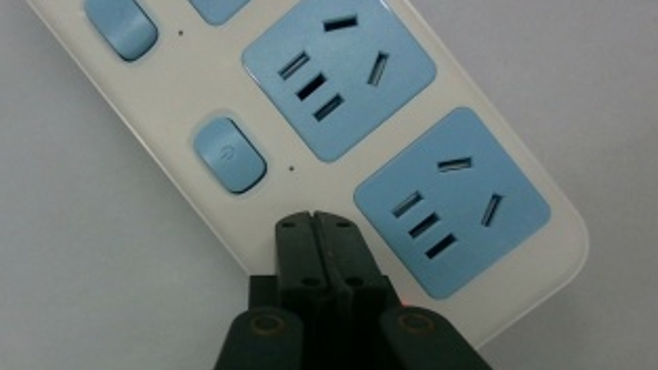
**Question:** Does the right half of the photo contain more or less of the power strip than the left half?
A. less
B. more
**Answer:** A.

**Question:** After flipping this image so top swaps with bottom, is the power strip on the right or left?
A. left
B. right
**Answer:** A.

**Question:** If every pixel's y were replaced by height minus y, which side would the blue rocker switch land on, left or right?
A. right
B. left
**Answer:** B.

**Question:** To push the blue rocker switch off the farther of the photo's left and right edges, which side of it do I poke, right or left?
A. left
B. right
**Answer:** A.

